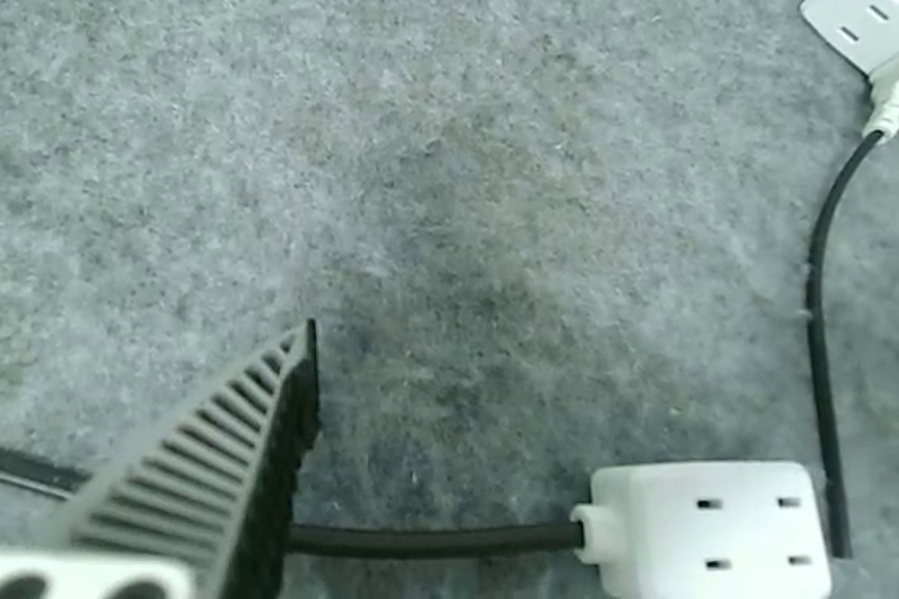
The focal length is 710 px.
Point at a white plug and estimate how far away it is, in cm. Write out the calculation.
Location: (686, 528)
Endpoints: (585, 530), (820, 530)
Apparent size = 820 - 585 = 235 px
Real size ≈ 5.3 cm
Distance = focal length * real size / apparent size = 710 * 5.3 / 235 = 16.0 cm
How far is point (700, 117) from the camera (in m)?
0.220
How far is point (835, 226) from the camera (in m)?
0.219
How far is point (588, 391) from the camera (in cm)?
17.7
